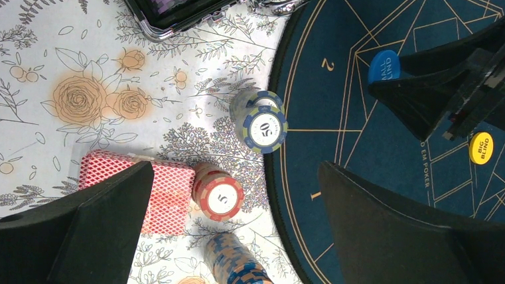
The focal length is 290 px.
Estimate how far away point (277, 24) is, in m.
0.303
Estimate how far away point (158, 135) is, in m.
0.268
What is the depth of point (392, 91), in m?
0.288
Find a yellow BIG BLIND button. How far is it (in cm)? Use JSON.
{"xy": [480, 148], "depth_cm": 43.9}
